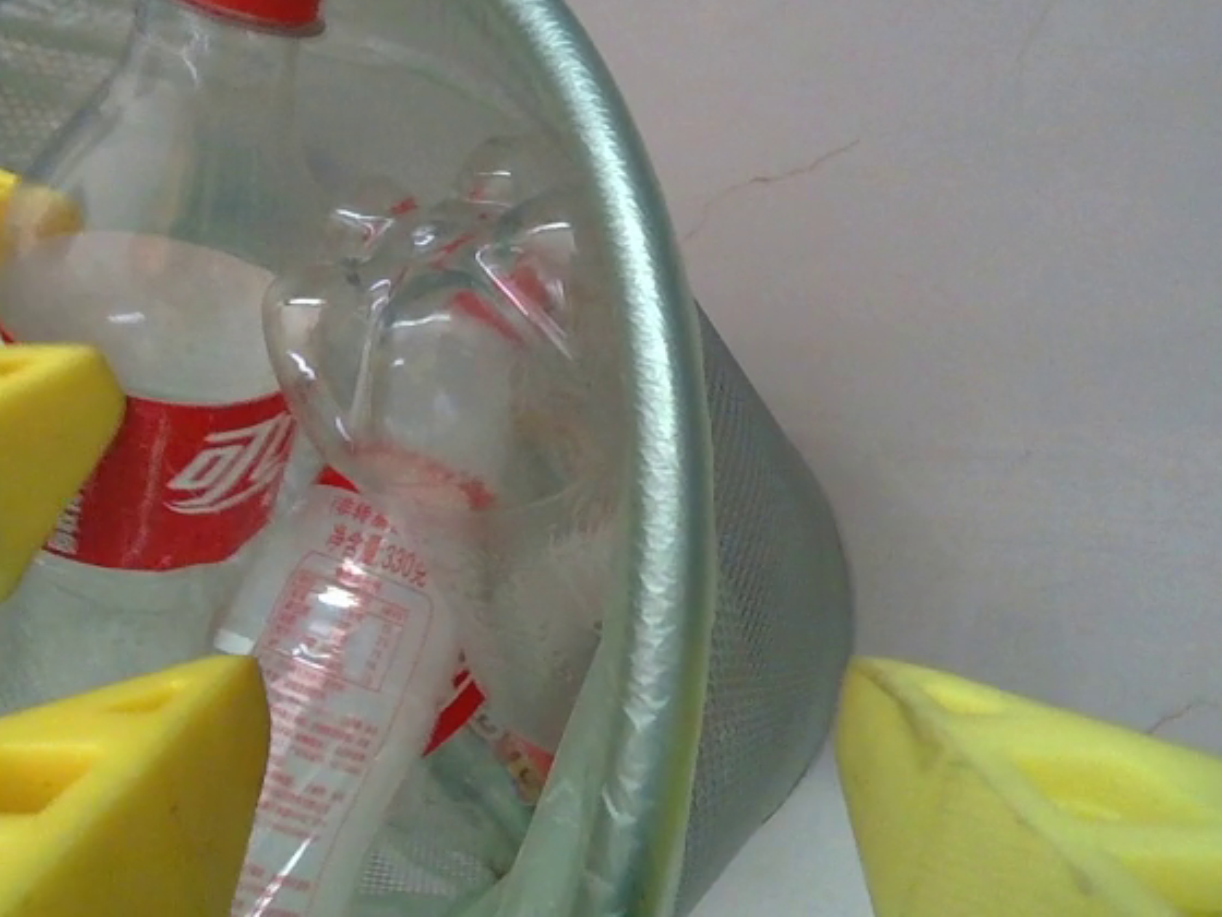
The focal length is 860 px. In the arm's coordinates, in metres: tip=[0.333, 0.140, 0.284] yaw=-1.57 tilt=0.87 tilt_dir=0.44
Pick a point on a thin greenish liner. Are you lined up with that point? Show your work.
Thin greenish liner: at (579, 852)
Going straight down, the gripper lands at: (865, 671)
Offset right in the image ≈ 0.006 m, after correcting for the viewing angle (in raw pixels, the point is left of the landing spot)
Offset up in the image ≈ -0.014 m
Image right, in the arm's axes = (cos(yaw), sin(yaw)) = (cos(-1.57), sin(-1.57)) = (0.001, -1.000)
Image up, in the arm's axes = (-sin(yaw), cos(yaw)) = (1.000, 0.001)
Move = offset right × image right + offset up × image up = 0.006 × (0.001, -1.000) + (-0.014) × (1.000, 0.001) = (-0.014, -0.006) m
New position = tip + move = (0.333, 0.140) + (-0.014, -0.006) = (0.319, 0.134) m
Length of the move = √((-0.014)² + (-0.006)²) = 0.015 m
Lined up (within 0.02 m)? 0.015 < 0.02, so yes
